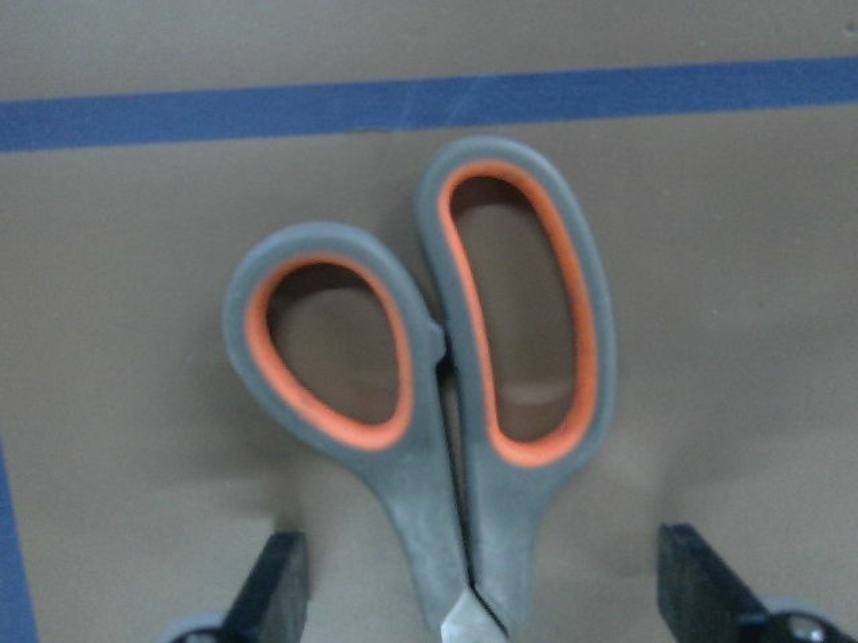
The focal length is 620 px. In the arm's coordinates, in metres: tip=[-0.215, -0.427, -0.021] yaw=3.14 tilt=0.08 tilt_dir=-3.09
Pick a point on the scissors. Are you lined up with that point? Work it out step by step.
Scissors: at (472, 582)
Where the gripper would land: (478, 547)
Offset right in the image ≈ -0.005 m
Offset up in the image ≈ 0.002 m
Image right, in the arm's axes = (cos(yaw), sin(yaw)) = (cos(3.14), sin(3.14)) = (-1.000, 0.002)
Image up, in the arm's axes = (-sin(yaw), cos(yaw)) = (-0.002, -1.000)
Move = offset right * image right + offset up * image up = -0.005 * (-1.000, 0.002) + 0.002 * (-0.002, -1.000) = (0.005, -0.002) m
Target = tip + move = (-0.215, -0.427) + (0.005, -0.002) = (-0.210, -0.429) m
Length of the move = sqrt(0.005^2 + (-0.002)^2) = 0.005 m
Lined up (within 0.02 m)? 0.005 < 0.02, so yes
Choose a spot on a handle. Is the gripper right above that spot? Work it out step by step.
Handle: at (514, 476)
Where the gripper would land: (478, 547)
Offset right in the image ≈ 0.004 m
Offset up in the image ≈ 0.027 m
Image right, in the arm's axes = (cos(yaw), sin(yaw)) = (cos(3.14), sin(3.14)) = (-1.000, 0.002)
Image up, in the arm's axes = (-sin(yaw), cos(yaw)) = (-0.002, -1.000)
Move = offset right * image right + offset up * image up = 0.004 * (-1.000, 0.002) + 0.027 * (-0.002, -1.000) = (-0.004, -0.027) m
Target = tip + move = (-0.215, -0.427) + (-0.004, -0.027) = (-0.219, -0.454) m
Length of the move = sqrt((-0.004)^2 + (-0.027)^2) = 0.027 m
Lined up (within 0.02 m)? 0.027 >= 0.02, so no
